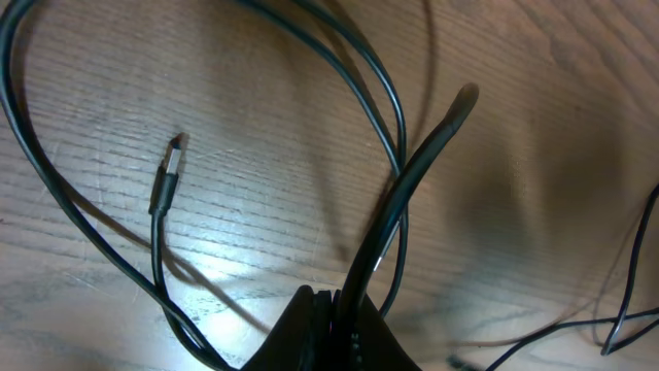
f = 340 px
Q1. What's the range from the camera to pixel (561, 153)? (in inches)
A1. 9.4 inches

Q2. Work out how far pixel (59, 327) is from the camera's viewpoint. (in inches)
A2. 7.0 inches

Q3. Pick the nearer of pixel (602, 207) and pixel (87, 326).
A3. pixel (87, 326)

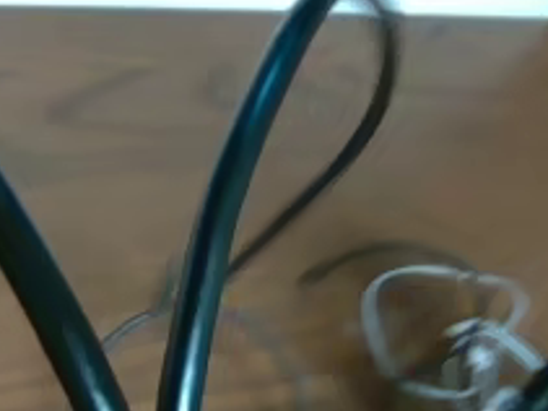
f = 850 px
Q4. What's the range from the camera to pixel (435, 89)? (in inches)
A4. 33.2 inches

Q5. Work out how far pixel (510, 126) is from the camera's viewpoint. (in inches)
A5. 34.6 inches

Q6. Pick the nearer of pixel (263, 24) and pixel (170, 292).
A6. pixel (170, 292)

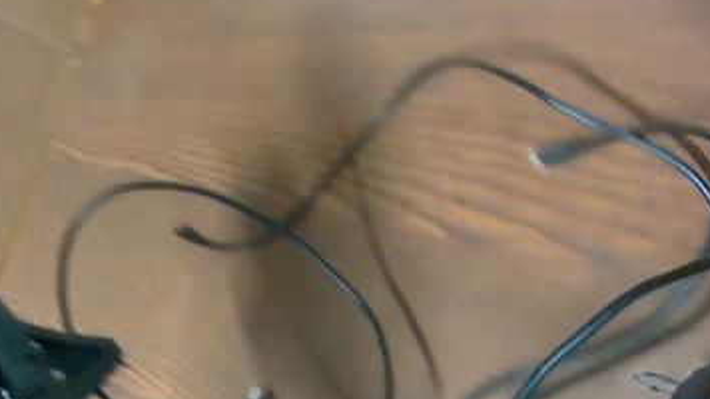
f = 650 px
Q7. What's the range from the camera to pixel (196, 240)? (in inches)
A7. 21.7 inches

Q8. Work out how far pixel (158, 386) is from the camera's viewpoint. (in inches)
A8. 20.7 inches

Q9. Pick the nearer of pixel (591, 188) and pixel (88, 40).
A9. pixel (591, 188)

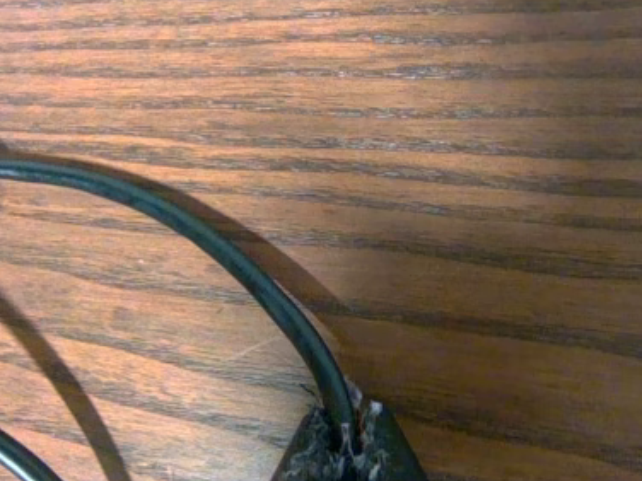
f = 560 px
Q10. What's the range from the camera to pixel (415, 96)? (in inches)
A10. 4.1 inches

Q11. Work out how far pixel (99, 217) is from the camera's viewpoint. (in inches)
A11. 4.7 inches

